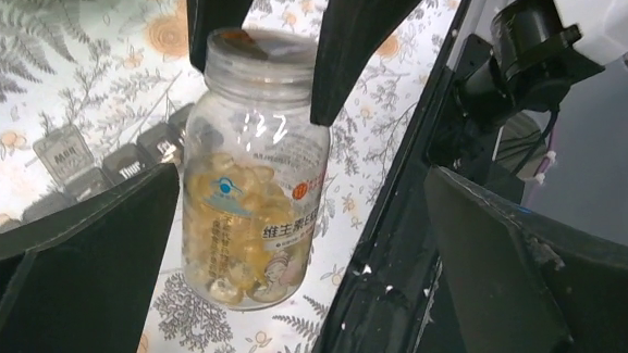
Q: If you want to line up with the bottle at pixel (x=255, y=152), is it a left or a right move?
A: left
